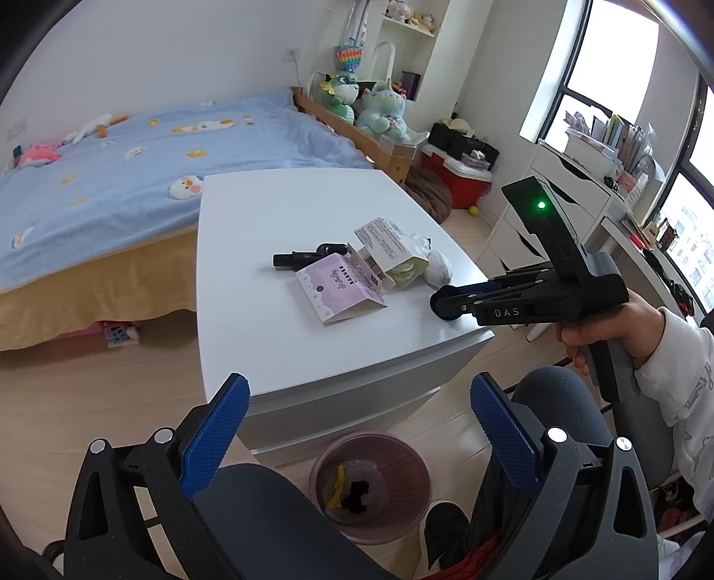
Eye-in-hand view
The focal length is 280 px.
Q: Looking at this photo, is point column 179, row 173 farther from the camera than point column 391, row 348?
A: yes
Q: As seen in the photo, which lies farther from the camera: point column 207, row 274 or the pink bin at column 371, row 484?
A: the pink bin at column 371, row 484
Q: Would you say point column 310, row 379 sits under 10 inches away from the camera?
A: yes
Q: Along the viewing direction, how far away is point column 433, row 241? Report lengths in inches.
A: roughly 14.8 inches
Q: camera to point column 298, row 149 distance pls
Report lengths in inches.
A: roughly 27.4 inches
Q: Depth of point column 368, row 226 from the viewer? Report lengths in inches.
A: roughly 11.0 inches
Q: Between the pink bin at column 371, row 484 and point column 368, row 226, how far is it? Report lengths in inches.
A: roughly 21.8 inches
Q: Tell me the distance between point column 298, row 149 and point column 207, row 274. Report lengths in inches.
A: roughly 24.1 inches
